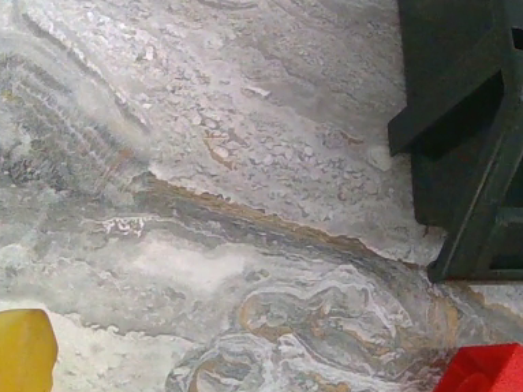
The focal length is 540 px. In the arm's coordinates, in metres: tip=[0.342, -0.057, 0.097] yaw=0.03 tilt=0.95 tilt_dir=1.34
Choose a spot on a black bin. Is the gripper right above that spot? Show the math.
Black bin: at (469, 79)
Where the gripper would land: (227, 361)
Offset right in the picture: about 0.054 m
Offset up in the picture: about 0.074 m
Picture right, in the arm's axes = (cos(yaw), sin(yaw)) = (cos(0.03), sin(0.03)) = (1.000, 0.030)
Picture up, in the arm's axes = (-sin(yaw), cos(yaw)) = (-0.030, 1.000)
Move = offset right * picture right + offset up * picture up = 0.054 * (1.000, 0.030) + 0.074 * (-0.030, 1.000) = (0.052, 0.076) m
Goal = tip + move = (0.342, -0.057) + (0.052, 0.076) = (0.394, 0.019) m
Distance to move = sqrt(0.052^2 + 0.076^2) = 0.092 m
Lined up (within 0.02 m)? 0.092 >= 0.02, so no
